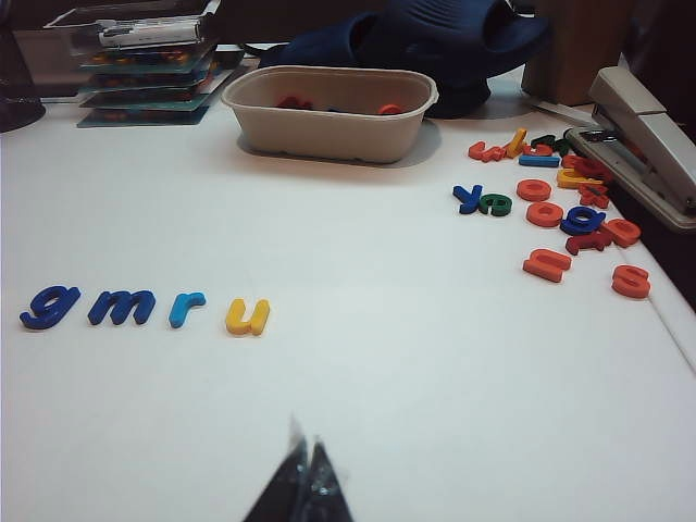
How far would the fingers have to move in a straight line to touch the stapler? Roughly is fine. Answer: 0.37 metres
